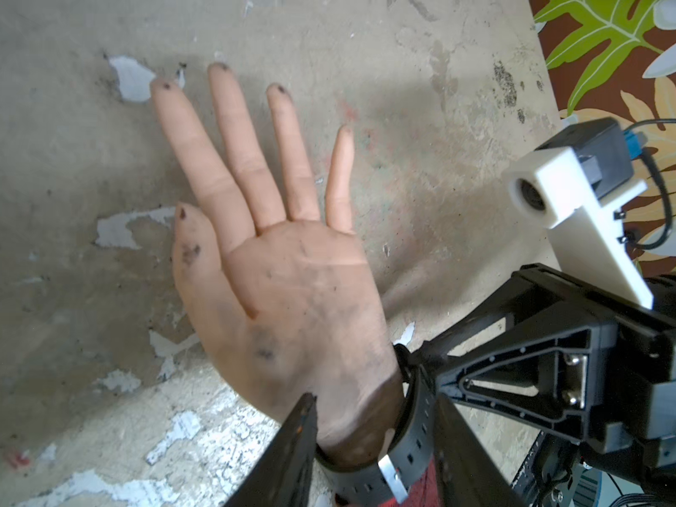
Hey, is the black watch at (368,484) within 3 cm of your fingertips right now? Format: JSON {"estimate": false}
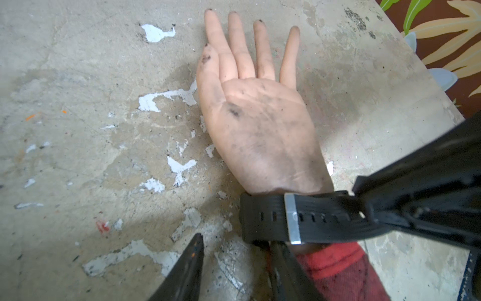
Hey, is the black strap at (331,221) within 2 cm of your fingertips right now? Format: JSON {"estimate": false}
